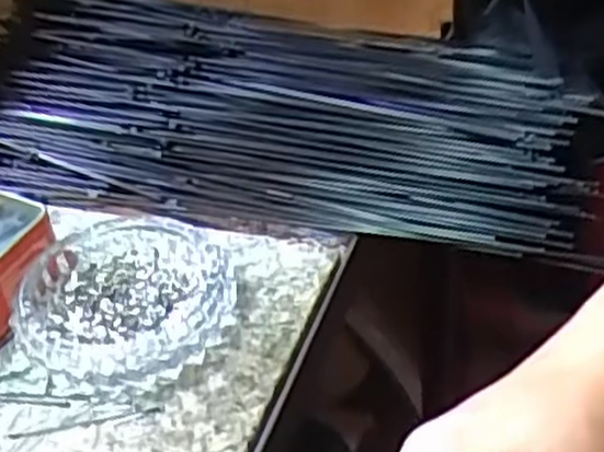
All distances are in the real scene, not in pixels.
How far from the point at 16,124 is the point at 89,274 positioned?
0.250 metres

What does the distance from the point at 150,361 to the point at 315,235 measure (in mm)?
173

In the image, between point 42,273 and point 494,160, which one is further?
point 494,160

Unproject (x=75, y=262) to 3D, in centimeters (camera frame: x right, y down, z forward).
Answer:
(-14.1, 2.3, 52.0)

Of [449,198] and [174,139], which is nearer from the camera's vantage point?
[449,198]

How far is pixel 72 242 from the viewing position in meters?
0.522

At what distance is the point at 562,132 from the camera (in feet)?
2.014

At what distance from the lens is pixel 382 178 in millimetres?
591

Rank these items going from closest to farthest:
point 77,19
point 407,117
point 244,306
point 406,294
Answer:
point 244,306 < point 407,117 < point 77,19 < point 406,294

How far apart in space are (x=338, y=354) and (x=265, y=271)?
70.0cm

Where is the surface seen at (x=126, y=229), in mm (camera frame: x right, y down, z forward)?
(-110, 2, 524)

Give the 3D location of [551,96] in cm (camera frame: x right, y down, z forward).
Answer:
(18.9, -9.8, 65.7)

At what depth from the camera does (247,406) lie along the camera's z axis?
44.0 centimetres

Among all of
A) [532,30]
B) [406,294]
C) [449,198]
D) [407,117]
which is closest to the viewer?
[449,198]

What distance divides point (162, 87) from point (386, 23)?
485 mm

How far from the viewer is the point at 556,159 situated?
0.603 m

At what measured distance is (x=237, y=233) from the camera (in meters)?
0.549

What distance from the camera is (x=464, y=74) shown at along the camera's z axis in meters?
0.679

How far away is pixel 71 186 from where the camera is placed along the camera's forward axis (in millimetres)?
643

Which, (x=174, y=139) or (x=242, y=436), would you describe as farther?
(x=174, y=139)

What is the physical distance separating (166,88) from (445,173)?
26.2 cm

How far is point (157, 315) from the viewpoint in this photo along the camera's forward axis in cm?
48.0
